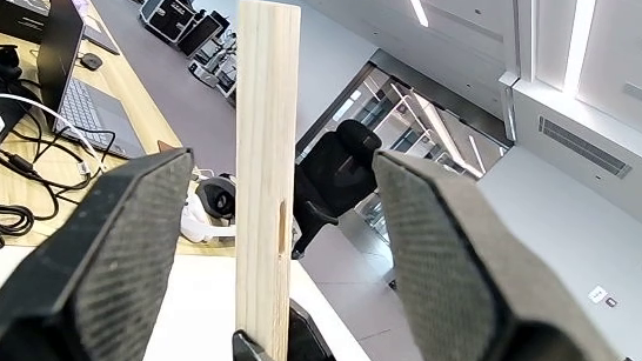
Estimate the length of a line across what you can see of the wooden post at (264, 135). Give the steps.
Real size ≈ 15.4 cm
Edge pixels: (256, 341), (270, 3)
Size in pixels = √((270 - 256)² + (341 - 3)²) = 338 px
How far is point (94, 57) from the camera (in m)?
1.259
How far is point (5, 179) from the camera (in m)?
0.555
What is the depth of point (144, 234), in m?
0.073
